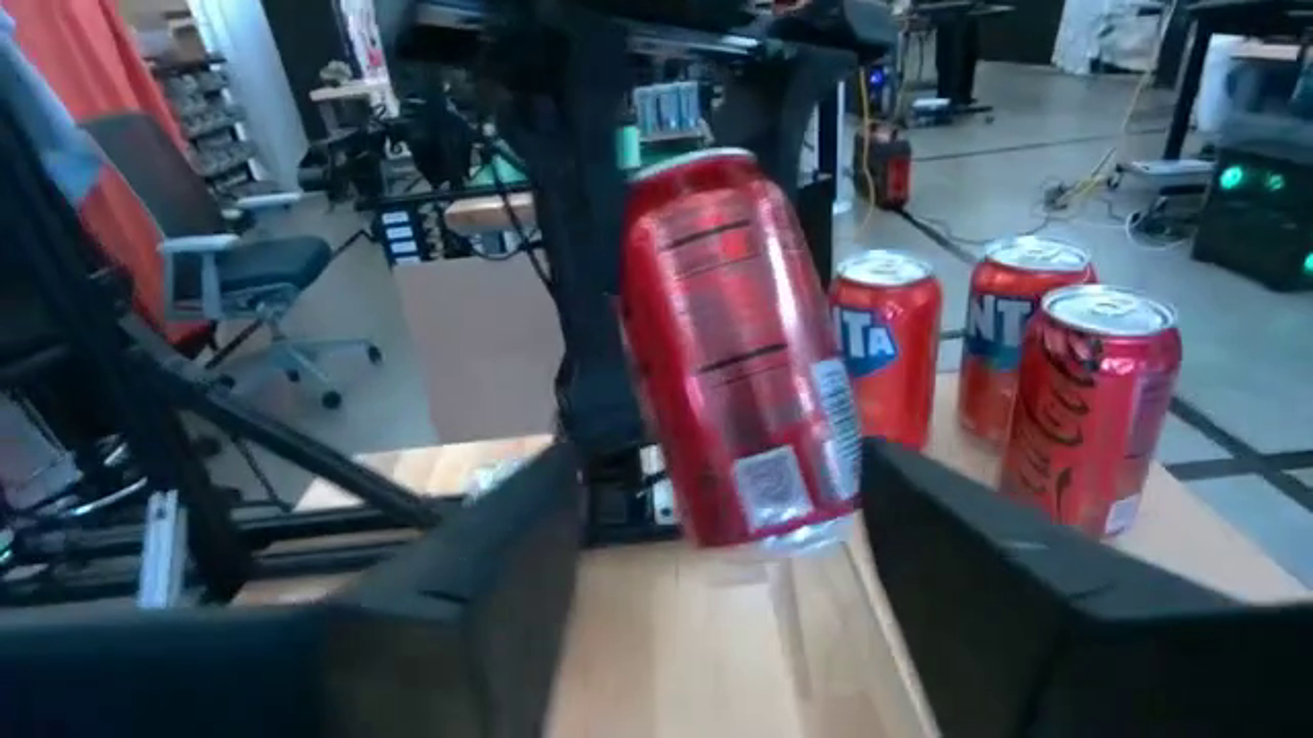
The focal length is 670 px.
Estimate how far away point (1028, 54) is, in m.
5.69
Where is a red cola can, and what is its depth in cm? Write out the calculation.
Location: (723, 296)
Edges: (681, 156), (787, 544)
Size in the image = sqrt((787 - 681)^2 + (544 - 156)^2) = 402 px
Real size: about 12.1 cm
Distance from the camera = focal length * real size / size in the image = 670 * 12.1 / 402 = 20.2 cm
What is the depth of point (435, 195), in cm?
188.0
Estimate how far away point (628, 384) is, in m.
0.53
